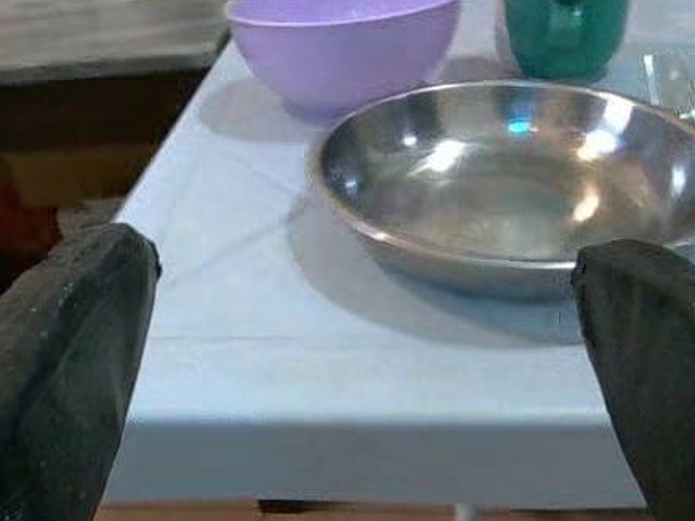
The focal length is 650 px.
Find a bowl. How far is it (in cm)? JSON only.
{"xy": [338, 42], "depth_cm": 31.9}
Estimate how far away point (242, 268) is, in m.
0.255
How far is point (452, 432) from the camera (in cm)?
17.9
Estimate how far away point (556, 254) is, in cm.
24.0
